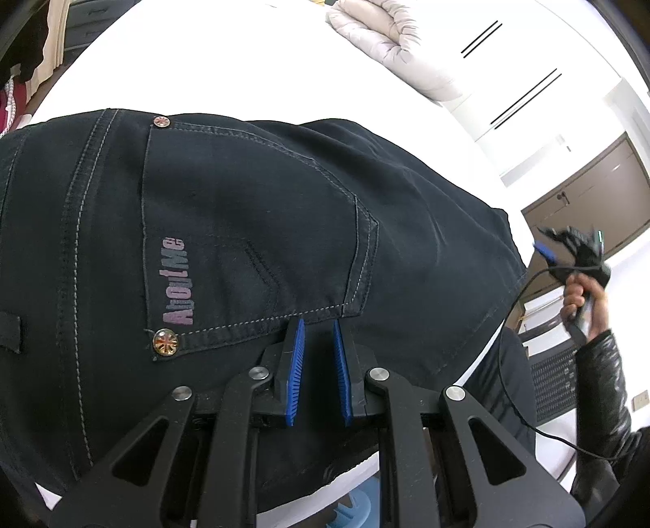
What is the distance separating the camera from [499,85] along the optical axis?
128.8 centimetres

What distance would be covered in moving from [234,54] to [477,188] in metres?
0.667

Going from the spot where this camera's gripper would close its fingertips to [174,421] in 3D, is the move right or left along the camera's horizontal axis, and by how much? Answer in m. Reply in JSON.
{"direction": "left", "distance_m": 0.040}

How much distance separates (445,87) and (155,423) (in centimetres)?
139.8

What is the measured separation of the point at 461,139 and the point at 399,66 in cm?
42.9

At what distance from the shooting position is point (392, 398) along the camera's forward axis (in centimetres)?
6.5

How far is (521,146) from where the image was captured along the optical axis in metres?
1.399

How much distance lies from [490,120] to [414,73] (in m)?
1.296

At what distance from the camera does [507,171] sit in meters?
1.591

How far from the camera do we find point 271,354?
9.0 cm

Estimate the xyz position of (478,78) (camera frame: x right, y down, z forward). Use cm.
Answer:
(134.4, -156.0, 138.5)

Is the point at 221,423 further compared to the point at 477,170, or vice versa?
the point at 477,170

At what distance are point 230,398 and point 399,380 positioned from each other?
53mm

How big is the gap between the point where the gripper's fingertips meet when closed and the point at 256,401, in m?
0.067

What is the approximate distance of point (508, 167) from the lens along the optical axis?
1572 mm

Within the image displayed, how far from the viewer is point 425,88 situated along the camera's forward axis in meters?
0.900

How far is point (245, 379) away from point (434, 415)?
0.202 ft

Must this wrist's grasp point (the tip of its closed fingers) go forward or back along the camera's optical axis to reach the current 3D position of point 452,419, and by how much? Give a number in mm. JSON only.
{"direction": "back", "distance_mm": 77}

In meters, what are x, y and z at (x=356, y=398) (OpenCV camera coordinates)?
(0.011, 0.043, 0.070)

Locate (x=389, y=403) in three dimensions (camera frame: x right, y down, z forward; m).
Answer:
(0.020, 0.041, 0.062)

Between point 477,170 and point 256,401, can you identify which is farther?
point 477,170

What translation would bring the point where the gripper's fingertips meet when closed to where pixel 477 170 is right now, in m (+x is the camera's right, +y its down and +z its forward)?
(0.568, -0.364, 0.606)

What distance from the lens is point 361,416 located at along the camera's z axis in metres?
0.063

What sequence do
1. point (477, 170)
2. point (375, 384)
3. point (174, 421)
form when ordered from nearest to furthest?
1. point (174, 421)
2. point (375, 384)
3. point (477, 170)

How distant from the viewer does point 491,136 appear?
1.549m

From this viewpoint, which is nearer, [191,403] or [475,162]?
[191,403]

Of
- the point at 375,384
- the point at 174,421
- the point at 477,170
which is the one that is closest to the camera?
the point at 174,421
